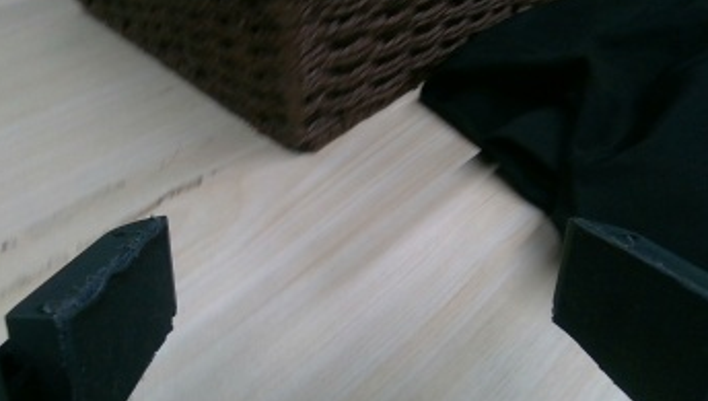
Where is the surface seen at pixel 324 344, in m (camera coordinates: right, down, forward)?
(-0.010, 0.050, 0.153)

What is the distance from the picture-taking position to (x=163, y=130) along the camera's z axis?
0.765 feet

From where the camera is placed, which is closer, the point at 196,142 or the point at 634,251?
the point at 634,251

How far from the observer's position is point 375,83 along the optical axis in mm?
224

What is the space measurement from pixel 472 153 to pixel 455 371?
0.110 metres

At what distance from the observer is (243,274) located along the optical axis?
0.172 metres

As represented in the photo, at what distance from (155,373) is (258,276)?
4.9cm

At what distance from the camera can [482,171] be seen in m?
0.211

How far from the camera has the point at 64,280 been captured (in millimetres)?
65

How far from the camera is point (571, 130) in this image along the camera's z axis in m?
0.196

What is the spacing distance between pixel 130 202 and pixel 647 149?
211 millimetres

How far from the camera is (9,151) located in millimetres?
222

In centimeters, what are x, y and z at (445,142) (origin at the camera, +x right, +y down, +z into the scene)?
(4.5, -2.8, 22.5)

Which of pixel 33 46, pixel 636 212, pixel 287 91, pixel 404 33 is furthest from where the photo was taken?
pixel 33 46

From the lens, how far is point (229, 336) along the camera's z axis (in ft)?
0.508

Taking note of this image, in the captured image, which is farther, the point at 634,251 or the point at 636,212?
the point at 636,212

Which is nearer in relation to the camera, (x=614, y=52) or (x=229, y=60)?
(x=229, y=60)

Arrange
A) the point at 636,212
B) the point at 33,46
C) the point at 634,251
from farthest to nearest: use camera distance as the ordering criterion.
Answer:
the point at 33,46 > the point at 636,212 > the point at 634,251

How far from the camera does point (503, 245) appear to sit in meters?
0.182

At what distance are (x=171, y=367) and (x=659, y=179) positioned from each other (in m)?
0.179

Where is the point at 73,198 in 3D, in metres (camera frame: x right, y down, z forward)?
(-0.132, -0.001, 0.200)

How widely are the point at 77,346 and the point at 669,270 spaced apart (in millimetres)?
89

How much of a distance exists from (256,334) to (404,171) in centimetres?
10.1
